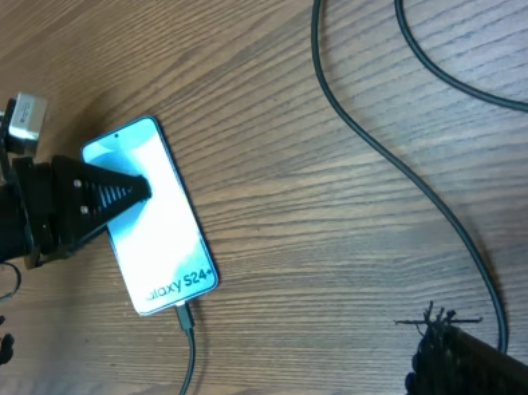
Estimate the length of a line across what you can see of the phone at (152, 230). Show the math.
Actual span ≈ 16.1 cm
Opposite edges: (113, 131), (180, 302)
Apparent span = √((180 - 113)² + (302 - 131)²) = 184 px
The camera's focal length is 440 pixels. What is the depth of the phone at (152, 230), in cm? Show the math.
Distance from the camera = focal length · actual span / apparent span = 440 · 16.1 / 184 = 38.5 cm
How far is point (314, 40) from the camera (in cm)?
30.6
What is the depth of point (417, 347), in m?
0.286
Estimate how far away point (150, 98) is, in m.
0.389
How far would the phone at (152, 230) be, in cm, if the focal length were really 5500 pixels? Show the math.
Distance from the camera = focal length · actual span / apparent span = 5500 · 16.1 / 184 = 481.3 cm
